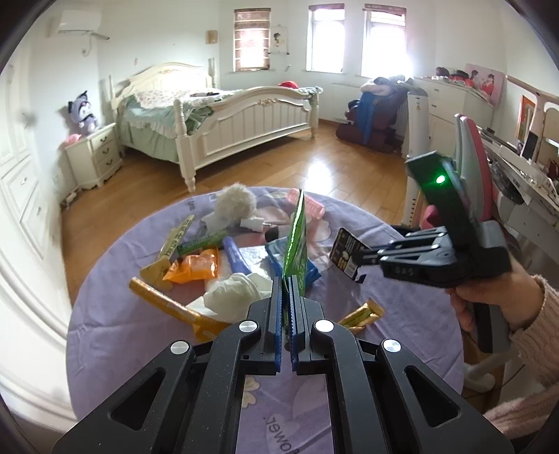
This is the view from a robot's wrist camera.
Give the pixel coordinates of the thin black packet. (347, 255)
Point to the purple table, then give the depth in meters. (115, 328), 0.19m
